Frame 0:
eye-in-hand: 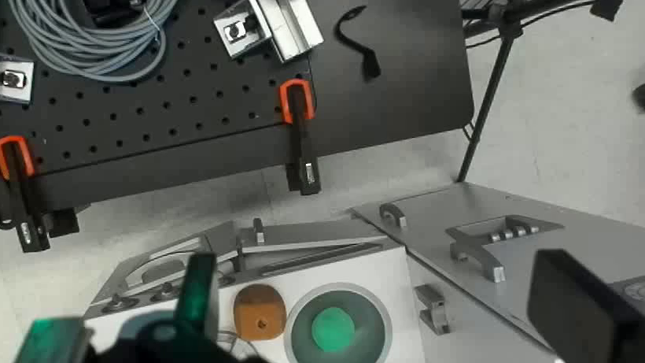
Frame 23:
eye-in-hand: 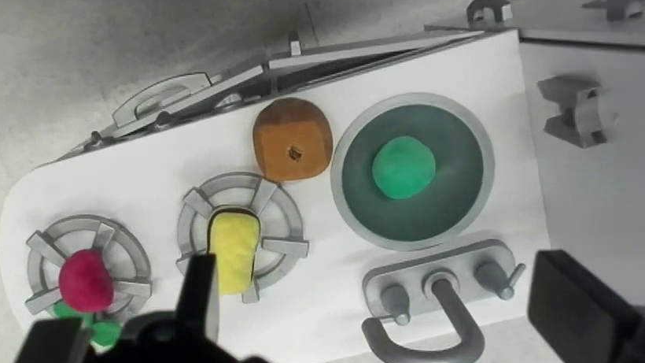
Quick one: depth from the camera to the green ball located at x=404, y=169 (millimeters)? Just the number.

592

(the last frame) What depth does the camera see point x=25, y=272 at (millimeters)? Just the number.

602

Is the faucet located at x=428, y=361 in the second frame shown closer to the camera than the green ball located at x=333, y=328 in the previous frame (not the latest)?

yes

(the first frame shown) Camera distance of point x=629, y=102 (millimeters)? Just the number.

1372

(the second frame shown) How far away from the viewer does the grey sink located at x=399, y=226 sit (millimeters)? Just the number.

602

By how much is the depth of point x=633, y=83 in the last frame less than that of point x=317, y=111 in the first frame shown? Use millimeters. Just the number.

202

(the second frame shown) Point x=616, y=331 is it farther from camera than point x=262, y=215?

no

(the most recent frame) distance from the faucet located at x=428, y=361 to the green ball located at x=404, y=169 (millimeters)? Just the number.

200

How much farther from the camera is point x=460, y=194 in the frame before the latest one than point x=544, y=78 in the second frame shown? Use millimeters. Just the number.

643

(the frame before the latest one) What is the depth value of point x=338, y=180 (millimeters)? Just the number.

1290

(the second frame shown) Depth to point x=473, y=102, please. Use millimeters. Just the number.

577

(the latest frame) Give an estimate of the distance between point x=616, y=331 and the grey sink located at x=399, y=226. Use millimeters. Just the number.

473

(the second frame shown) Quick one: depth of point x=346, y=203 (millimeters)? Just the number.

593

